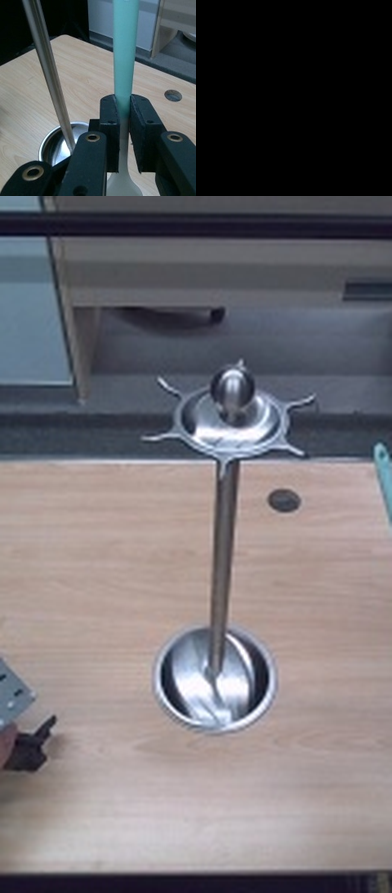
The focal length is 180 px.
The thin pole at (49,69) and the surface at (94,187): which one is nearer to the camera?
A) the thin pole at (49,69)
B) the surface at (94,187)
-> B)
What's farther from the viewpoint: the surface at (27,97) or the surface at (19,41)?
A) the surface at (19,41)
B) the surface at (27,97)
-> A)
Tell me the distance between the camera and the surface at (9,88).
A) 54.7 cm
B) 79.9 cm
-> A)
What is the distance between the camera and the surface at (94,141)?
A) 6.7 cm
B) 24.3 cm
C) 10.3 cm
D) 15.8 cm
-> A)
how far away is the thin pole at (49,69) from the surface at (194,44)
A) 186.8 cm
B) 54.1 cm
C) 100.6 cm
-> A)
I'm wondering how far the surface at (94,187) is from the surface at (27,97).
A) 17.8 cm
B) 86.5 cm
C) 51.0 cm
D) 30.1 cm
-> C)
Roughly how far is the surface at (94,141) from the surface at (19,41) in the actual scene?
A) 176.5 cm
B) 574.4 cm
C) 318.4 cm
-> A)
So how far away from us is the surface at (194,44) in this picture?
A) 102.9 cm
B) 286.3 cm
C) 171.7 cm
-> C)
